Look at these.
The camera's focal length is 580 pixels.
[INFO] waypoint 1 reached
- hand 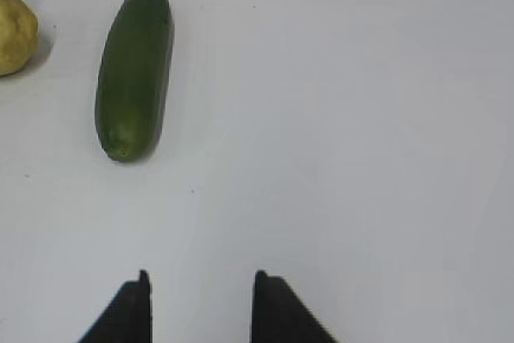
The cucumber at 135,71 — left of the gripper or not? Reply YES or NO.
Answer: YES
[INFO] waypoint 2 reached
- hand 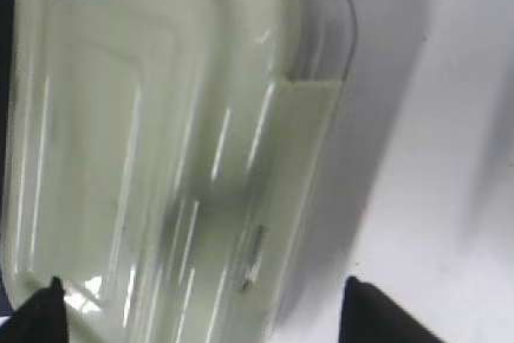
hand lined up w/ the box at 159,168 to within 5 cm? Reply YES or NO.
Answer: YES
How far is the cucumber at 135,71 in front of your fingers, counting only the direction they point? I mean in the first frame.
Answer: 31.7 cm
